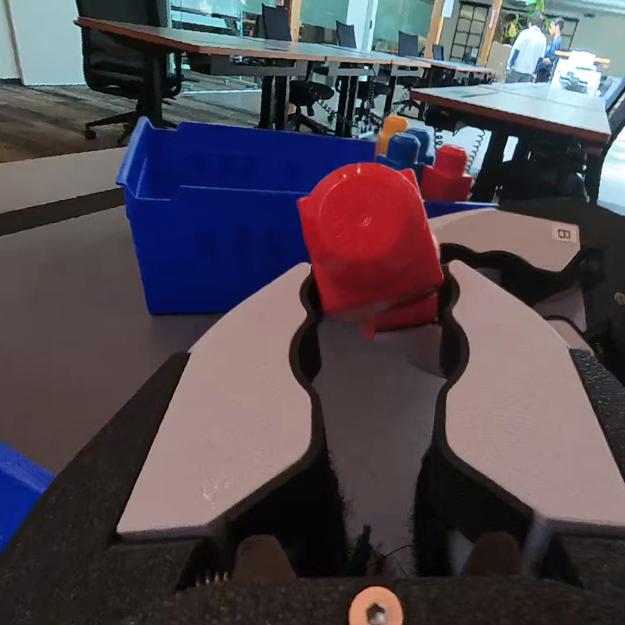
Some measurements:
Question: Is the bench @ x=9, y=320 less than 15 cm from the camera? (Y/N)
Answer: N

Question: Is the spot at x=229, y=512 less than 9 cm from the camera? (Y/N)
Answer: Y

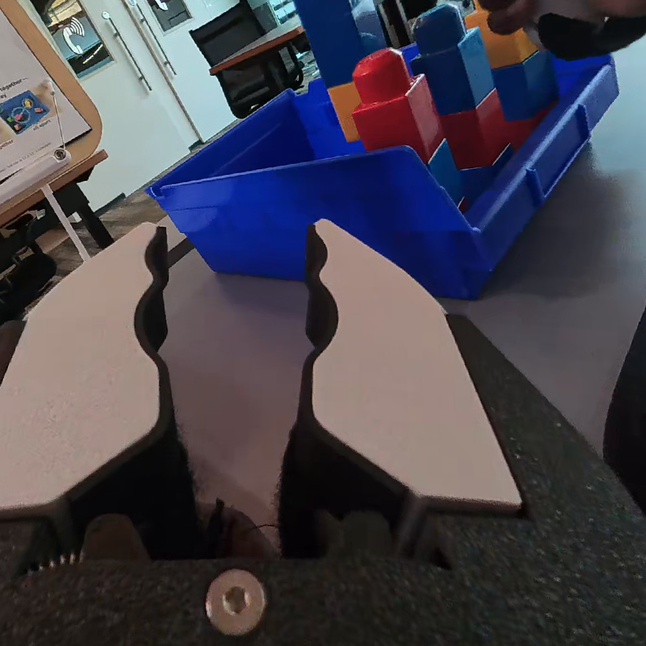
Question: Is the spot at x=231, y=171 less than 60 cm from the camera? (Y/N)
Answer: Y

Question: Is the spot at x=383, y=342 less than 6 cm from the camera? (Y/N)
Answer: N

